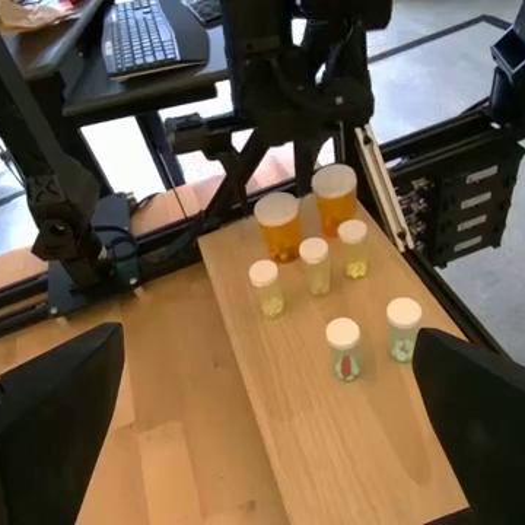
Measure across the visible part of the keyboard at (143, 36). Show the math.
Physical size ~ 20.8 cm
Opposite edges: (102, 45), (199, 24)
Size in pixels = sqrt((199 - 102)**2 + (45 - 24)**2) = 99 px
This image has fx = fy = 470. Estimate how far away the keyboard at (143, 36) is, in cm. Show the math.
Distance = focal length * physical size / size in pixels = 470 * 20.8 / 99 = 98.7 cm
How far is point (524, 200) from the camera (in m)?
1.634
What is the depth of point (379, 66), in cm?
253.5
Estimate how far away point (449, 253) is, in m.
0.725
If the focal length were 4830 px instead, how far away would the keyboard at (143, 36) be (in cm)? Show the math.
Distance = focal length * physical size / size in pixels = 4830 * 20.8 / 99 = 1014.8 cm
